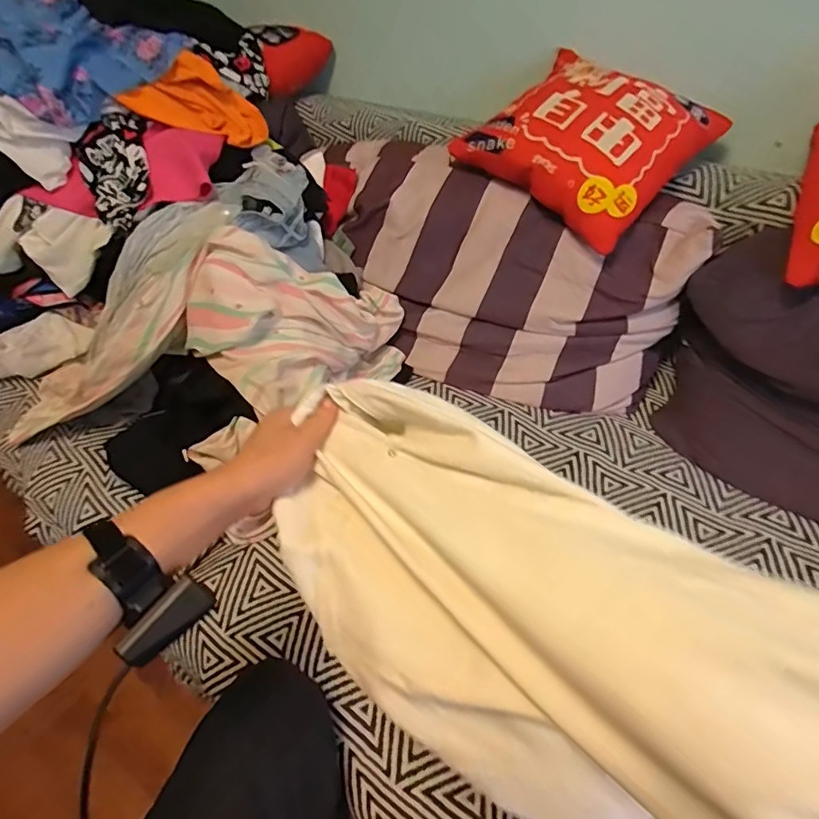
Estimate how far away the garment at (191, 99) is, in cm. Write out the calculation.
Endpoints: (126, 91), (266, 140)
Actual size ≈ 29.7 cm
Size in pixels = √((266 - 126)² + (140 - 91)²) = 148 px
Focal length ≈ 520 px
Depth = focal length · actual size / size in pixels = 520 · 29.7 / 148 = 104.4 cm
